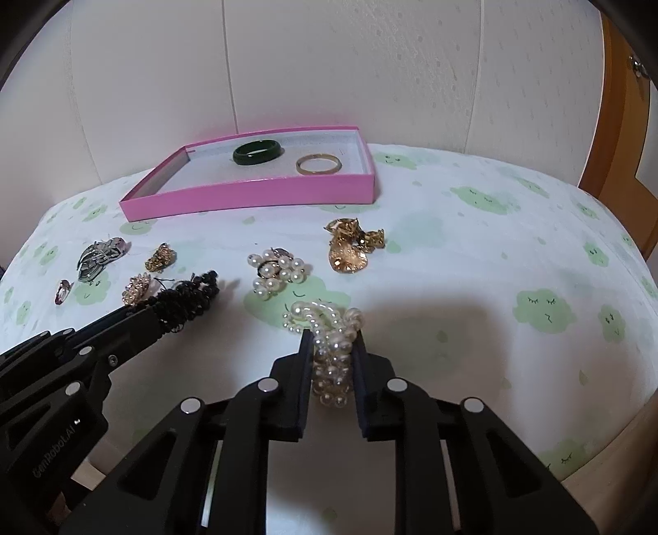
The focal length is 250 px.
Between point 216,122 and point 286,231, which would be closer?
point 286,231

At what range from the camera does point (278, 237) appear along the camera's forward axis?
0.648ft

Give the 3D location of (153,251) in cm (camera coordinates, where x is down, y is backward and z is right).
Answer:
(-2.4, -19.6, -16.5)

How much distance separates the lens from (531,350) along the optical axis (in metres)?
0.119

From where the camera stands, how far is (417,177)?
268mm

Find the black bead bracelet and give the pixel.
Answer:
(189,296)

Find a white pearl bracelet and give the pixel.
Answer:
(326, 324)

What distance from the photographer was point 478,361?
0.120 meters

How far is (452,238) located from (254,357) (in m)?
0.175

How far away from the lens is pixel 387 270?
0.170 m

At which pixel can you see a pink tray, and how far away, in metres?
(251,195), 0.220 metres

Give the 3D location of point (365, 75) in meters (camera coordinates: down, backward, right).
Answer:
(-0.294, -0.283, 0.055)

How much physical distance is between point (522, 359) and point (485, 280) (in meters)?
0.066

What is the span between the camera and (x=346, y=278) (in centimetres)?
16.7

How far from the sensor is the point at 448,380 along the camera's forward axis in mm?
115

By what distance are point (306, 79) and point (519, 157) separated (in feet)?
1.319

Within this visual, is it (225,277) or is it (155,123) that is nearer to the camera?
(225,277)

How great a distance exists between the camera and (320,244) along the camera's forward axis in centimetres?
19.0

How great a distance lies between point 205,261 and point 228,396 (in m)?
0.112

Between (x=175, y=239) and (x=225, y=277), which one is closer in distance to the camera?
(x=225, y=277)
